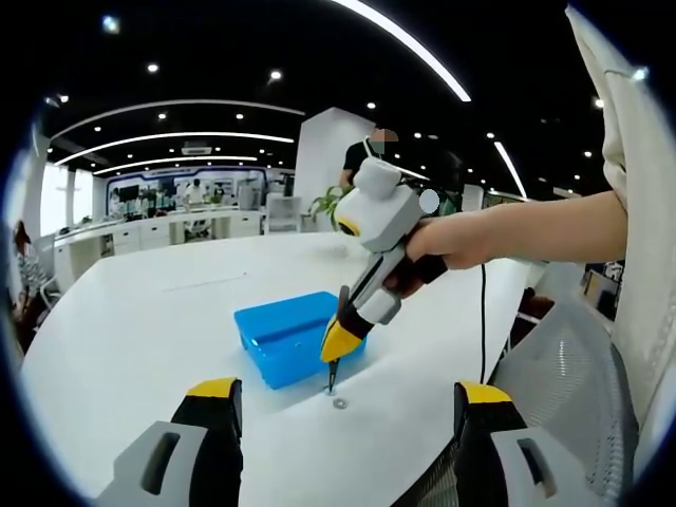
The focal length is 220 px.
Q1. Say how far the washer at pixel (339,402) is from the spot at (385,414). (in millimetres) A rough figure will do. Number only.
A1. 53

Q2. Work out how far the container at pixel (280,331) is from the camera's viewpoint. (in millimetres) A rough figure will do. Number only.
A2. 332

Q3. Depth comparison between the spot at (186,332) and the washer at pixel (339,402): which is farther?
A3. spot at (186,332)

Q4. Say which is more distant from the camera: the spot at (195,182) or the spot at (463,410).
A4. spot at (195,182)

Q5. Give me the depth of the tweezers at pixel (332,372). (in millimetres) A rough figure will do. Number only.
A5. 226

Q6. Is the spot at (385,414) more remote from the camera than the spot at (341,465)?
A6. Yes.

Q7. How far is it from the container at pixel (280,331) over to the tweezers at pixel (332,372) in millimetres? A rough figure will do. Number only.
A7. 140

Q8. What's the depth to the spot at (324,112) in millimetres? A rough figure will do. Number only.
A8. 2710

